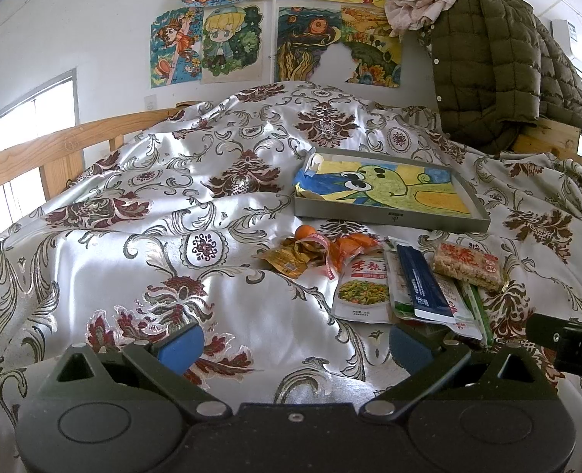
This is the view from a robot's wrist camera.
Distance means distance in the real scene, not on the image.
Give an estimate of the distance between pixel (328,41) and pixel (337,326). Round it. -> Best guess: 115 centimetres.
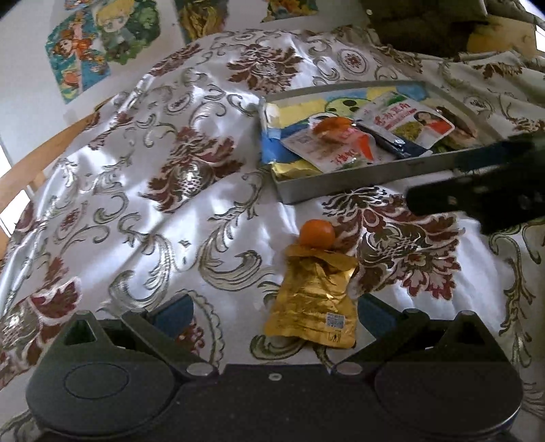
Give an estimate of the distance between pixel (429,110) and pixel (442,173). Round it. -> Best guess: 11 centimetres.
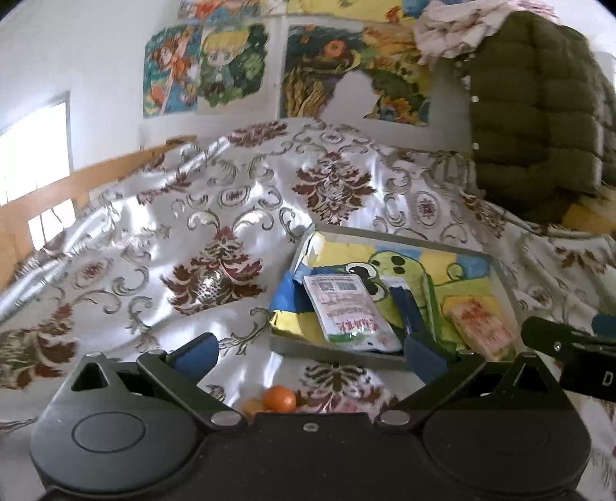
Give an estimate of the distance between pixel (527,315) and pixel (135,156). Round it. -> Best guess: 95 centimetres.
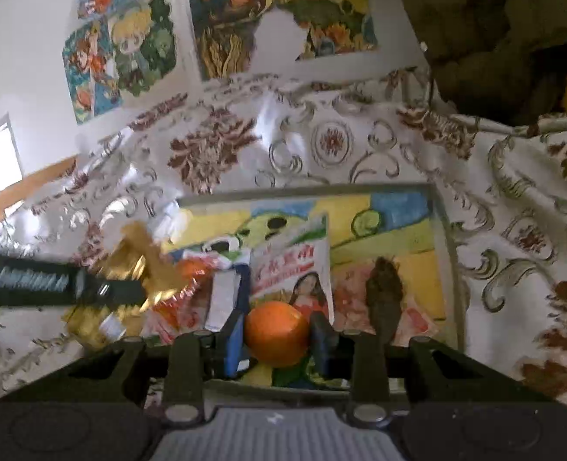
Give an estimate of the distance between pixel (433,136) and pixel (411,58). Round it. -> Best guess: 50 centimetres.
